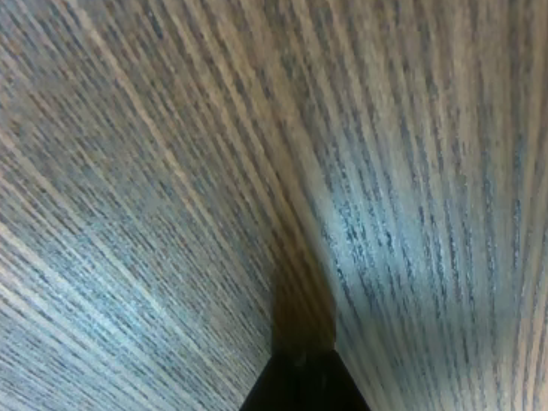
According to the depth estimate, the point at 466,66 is 60 millimetres from the camera.
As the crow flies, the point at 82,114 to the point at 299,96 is 26 millimetres.
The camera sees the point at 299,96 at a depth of 61 millimetres.
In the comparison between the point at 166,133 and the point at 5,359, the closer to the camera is the point at 166,133.
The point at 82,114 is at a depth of 60 millimetres.
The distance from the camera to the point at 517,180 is 73 millimetres.
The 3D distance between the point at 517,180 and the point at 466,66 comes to 23 millimetres.
